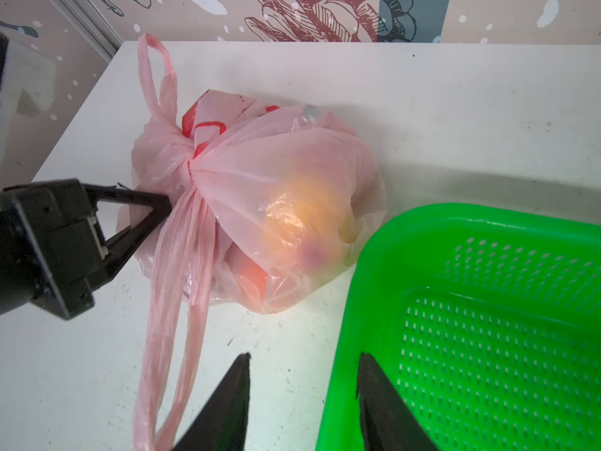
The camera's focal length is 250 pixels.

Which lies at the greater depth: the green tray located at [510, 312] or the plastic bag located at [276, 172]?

The green tray.

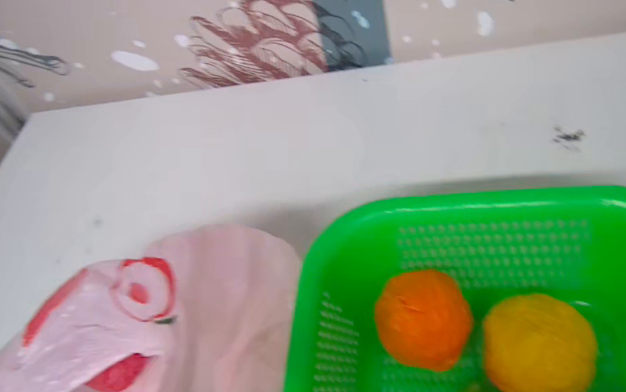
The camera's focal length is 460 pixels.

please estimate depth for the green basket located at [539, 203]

0.317 m.

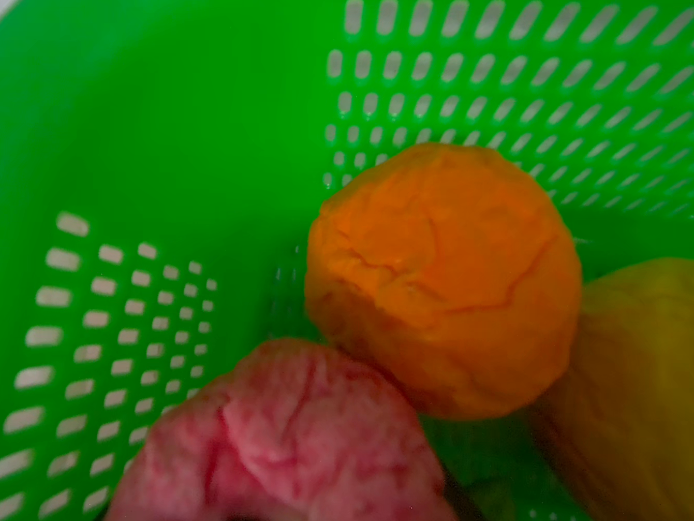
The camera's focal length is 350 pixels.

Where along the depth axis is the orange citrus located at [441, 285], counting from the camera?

0.083 m.

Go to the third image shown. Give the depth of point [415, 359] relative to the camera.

0.085 m.

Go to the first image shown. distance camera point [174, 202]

0.220 m.

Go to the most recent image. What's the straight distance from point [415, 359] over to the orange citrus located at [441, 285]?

0.017 m.

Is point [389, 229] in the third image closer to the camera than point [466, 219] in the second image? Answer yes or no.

Yes.

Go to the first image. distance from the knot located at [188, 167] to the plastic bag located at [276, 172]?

0.080 m.

